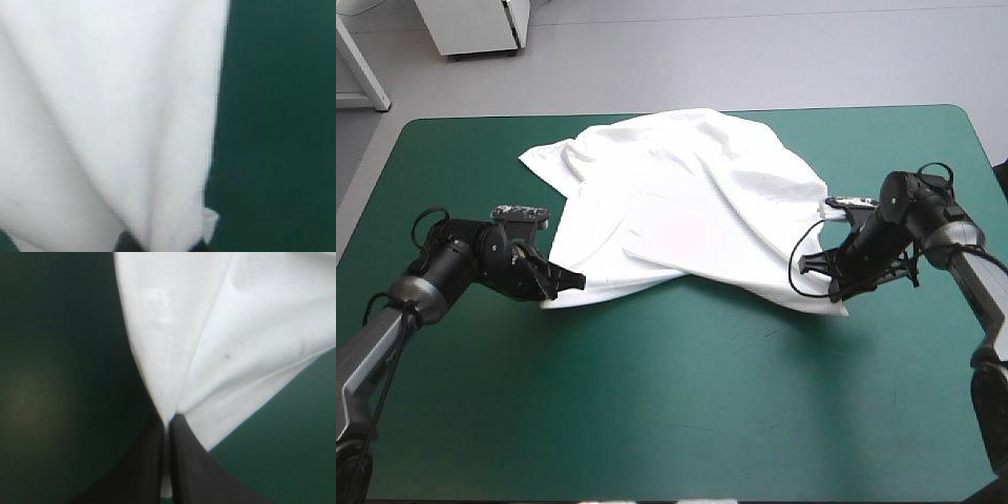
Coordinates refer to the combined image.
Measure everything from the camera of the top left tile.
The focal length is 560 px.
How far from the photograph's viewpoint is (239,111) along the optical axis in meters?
0.16

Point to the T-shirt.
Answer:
[20,61]

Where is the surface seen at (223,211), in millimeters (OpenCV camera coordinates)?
(17, 26, 174)

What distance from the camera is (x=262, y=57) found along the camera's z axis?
0.16m

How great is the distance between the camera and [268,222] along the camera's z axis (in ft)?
0.56

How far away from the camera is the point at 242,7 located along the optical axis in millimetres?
152

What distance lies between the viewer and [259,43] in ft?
0.51

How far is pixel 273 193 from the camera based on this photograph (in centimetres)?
16.8

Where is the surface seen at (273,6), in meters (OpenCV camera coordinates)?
(0.028, -0.032, 0.151)

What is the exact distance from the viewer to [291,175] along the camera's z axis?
0.543 ft

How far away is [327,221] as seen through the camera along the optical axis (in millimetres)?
168
